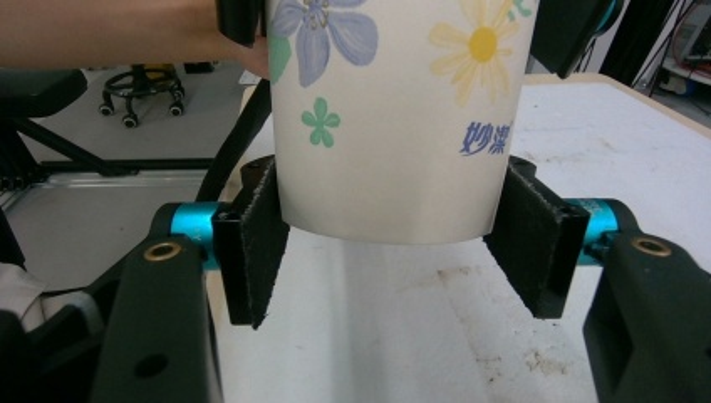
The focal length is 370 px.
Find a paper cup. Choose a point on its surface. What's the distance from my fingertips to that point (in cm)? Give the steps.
Where the fingertips would meet: pixel (383, 229), depth ≈ 11.2 cm
Paper cup: pixel (398, 73), depth ≈ 6.6 cm
Forward = object depth - fingertip depth = 6.6 - 11.2 = -4.6 cm
Right of the fingertips ≈ -0.1 cm
Down from the fingertips ≈ -3.2 cm
Distance = sqrt(forward^2 + right^2 + down^2) = sqrt((-4.6)^2 + (-0.1)^2 + (-3.2)^2) = 5.6 cm
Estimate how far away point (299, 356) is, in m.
0.196
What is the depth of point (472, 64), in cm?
6.7
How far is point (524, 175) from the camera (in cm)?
8.8
